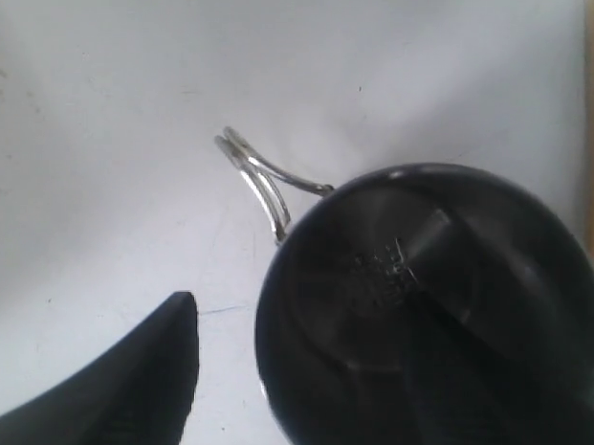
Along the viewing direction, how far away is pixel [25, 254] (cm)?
Around 19.4 centimetres.
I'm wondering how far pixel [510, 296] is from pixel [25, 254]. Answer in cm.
Around 18.3 centimetres.
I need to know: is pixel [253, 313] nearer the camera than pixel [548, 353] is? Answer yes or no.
No.
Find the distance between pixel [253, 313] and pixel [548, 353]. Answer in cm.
Around 10.5 centimetres.
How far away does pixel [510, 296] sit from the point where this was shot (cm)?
Around 15.1 centimetres.
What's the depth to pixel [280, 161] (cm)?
Around 19.1 centimetres.
